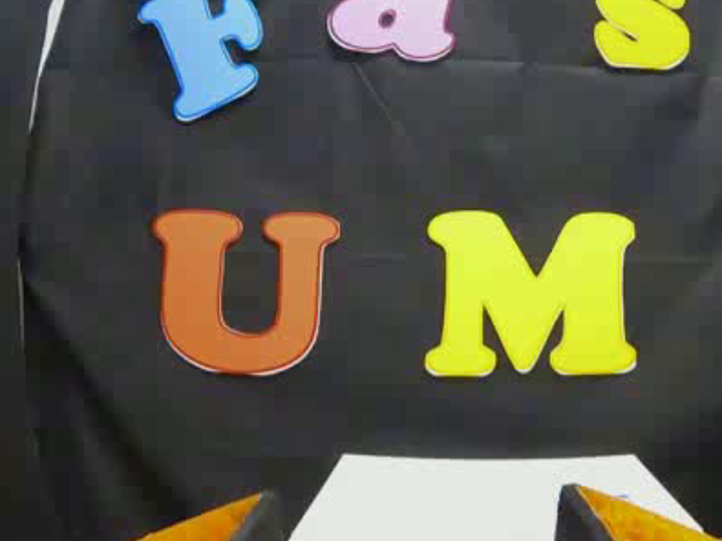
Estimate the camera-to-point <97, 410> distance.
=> 92.4 centimetres.
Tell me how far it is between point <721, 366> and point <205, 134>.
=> 95.4 centimetres.
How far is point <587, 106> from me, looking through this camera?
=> 87.4 centimetres.
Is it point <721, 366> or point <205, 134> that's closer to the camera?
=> Point <721, 366>.
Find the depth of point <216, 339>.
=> 91.2 centimetres.
